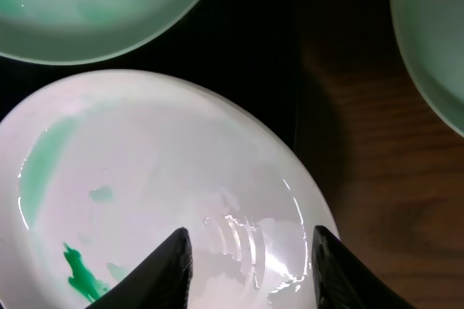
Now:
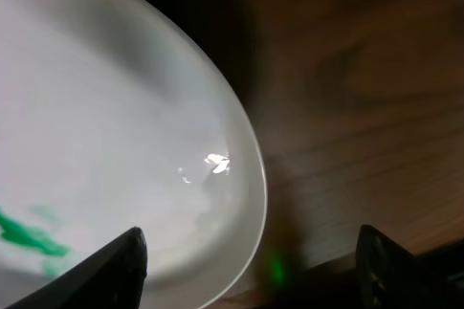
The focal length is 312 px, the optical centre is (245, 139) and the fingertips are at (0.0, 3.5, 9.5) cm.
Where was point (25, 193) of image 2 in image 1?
[108, 251]
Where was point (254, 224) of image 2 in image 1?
out of view
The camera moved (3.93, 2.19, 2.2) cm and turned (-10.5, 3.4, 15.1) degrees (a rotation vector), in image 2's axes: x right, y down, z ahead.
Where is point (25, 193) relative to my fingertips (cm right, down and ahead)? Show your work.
In image 1: (108, 251)
Lens distortion: small
With the camera's turn undone = (108, 251) rotated by (10.5, -3.4, -15.1) degrees = (120, 225)
Shift in x = 120 − 25 = 95 px
Pixels from centre = 120 − 245 = -125 px
Depth = (focal length × move right − pixels from centre × move ahead) / shift = (312 × 3.93 − (-125) × 2.2) / 95 = (1226.16 − (-275)) / 95 = 1501.16 / 95 = 15.8 cm
Right of the camera ≈ -11.3 cm
Down from the camera ≈ 2.8 cm
From the fingertips = (right, down, depth) − fingertips = (-11.3, 2.8, 15.8) − (0.0, 3.5, 9.5) = (-11.3, -0.7, 6.3) cm
If I closed now, would that point be between the fingertips? no
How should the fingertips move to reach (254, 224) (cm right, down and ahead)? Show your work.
In image 1: out of view, so can't triangulate
Depth by eye ≈ 14.3 cm
Right of the camera = (x − centre x) × depth / focal length = (254 − 245) × 14.3 / 312 = 0.4 cm
Down from the camera = (y − centre y) × depth / focal length = (224 − 139) × 14.3 / 312 = 3.9 cm
From the fingertips = (right, down, depth) − fingertips = (0.4, 3.9, 14.3) − (0.0, 3.5, 9.5) = (0.4, 0.4, 4.8) cm
If I closed now, would that point be between the fingertips? no
